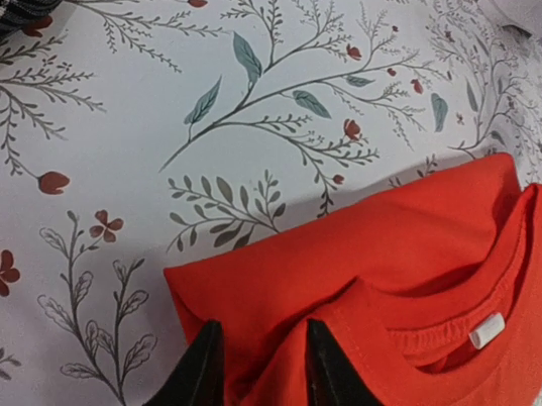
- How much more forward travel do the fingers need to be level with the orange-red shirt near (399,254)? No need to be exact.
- About 5 cm.
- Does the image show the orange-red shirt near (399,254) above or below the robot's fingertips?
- Above.
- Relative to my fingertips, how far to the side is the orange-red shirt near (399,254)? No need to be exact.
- 6 cm to the right.
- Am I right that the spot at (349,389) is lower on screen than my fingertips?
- Yes.
